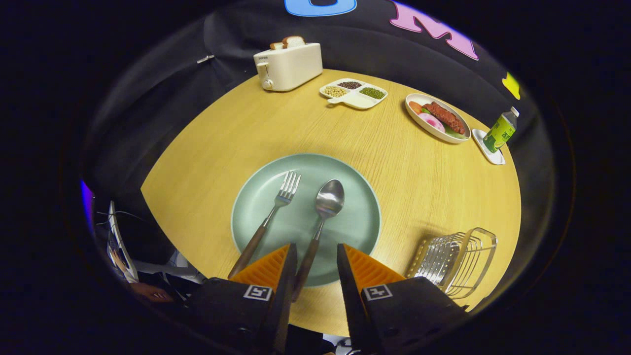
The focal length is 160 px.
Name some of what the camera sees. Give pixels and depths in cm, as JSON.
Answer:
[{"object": "steel spoon", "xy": [323, 217], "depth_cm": 21.0}, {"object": "round pale-green plate", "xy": [355, 217], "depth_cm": 21.4}]

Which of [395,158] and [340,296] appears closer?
[340,296]

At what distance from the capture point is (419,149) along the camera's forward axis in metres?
0.27

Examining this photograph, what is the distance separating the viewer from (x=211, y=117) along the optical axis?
0.37 meters

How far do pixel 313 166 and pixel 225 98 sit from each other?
1.633 ft

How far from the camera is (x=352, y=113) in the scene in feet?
1.09

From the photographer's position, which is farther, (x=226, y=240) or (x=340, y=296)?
(x=226, y=240)

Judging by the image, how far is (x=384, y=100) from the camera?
0.36 metres

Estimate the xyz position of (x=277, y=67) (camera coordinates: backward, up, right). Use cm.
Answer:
(-30.7, 35.4, -11.3)

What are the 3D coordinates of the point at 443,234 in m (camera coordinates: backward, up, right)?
(-0.194, -0.094, 0.202)

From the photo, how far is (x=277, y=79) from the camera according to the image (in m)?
0.35

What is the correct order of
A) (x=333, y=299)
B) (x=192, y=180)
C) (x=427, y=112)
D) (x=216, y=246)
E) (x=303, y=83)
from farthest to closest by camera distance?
(x=303, y=83) > (x=427, y=112) > (x=192, y=180) > (x=216, y=246) > (x=333, y=299)

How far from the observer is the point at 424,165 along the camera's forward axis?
0.831 feet

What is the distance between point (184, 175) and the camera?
273 mm

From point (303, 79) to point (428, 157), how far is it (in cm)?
42.8

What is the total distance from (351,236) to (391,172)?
139 millimetres

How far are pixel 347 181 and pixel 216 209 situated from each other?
22.6 centimetres

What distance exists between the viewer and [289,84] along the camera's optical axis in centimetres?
37.2
